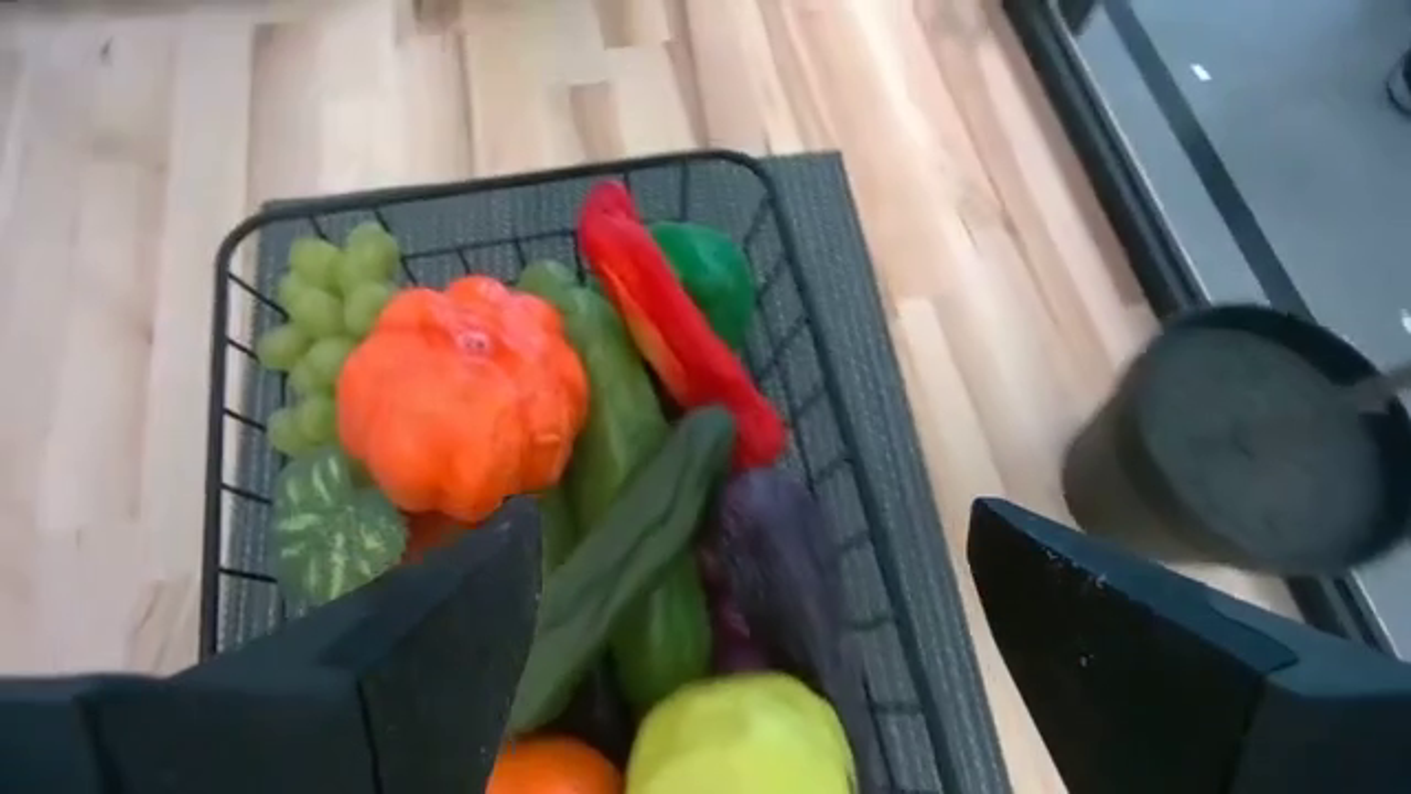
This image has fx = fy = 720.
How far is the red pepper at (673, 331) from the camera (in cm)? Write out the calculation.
Actual size ~ 2.6 cm
Edges: (642, 353), (700, 313)
Apparent size = sqrt((700 - 642)**2 + (353 - 313)**2) = 70 px
Depth = focal length * actual size / apparent size = 720 * 2.6 / 70 = 26.7 cm
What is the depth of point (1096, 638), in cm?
7.9
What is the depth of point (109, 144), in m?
0.44
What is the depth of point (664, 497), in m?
0.24
